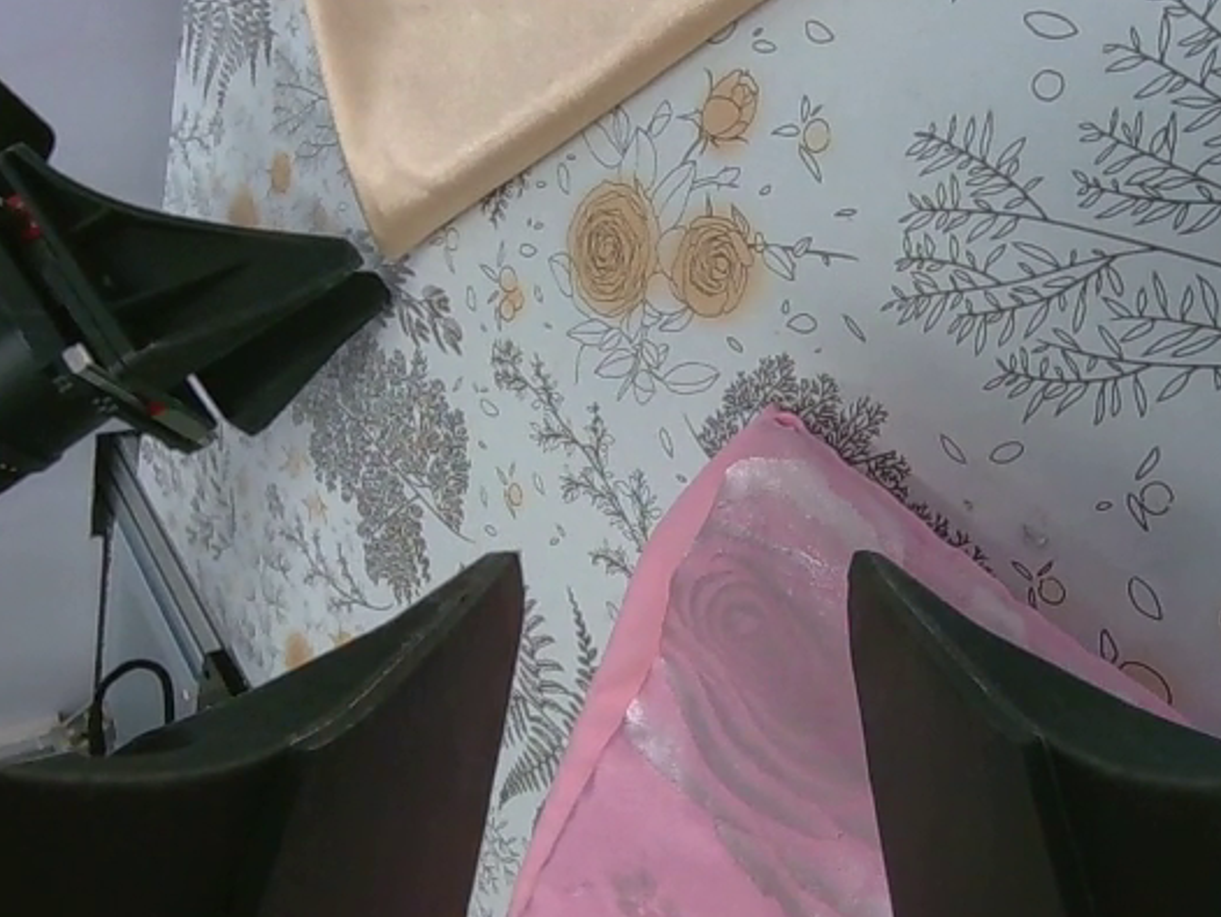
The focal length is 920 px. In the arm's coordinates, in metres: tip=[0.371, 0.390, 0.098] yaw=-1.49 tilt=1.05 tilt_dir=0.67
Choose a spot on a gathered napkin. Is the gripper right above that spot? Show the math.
Gathered napkin: pixel (486, 19)
Going straight down, the gripper lands at: (847, 542)
Error right in the image ≈ -0.150 m
Error up in the image ≈ 0.149 m
Image right, in the arm's axes = (cos(yaw), sin(yaw)) = (cos(-1.49), sin(-1.49)) = (0.081, -0.997)
Image up, in the arm's axes = (-sin(yaw), cos(yaw)) = (0.997, 0.081)
Move = error right × image right + error up × image up = -0.150 × (0.081, -0.997) + 0.149 × (0.997, 0.081) = (0.136, 0.162) m
Goal = tip + move = (0.371, 0.390) + (0.136, 0.162) = (0.507, 0.552) m
Distance to move = √(0.136² + 0.162²) = 0.212 m
Lined up (within 0.02 m)? 0.212 ≥ 0.02, so no
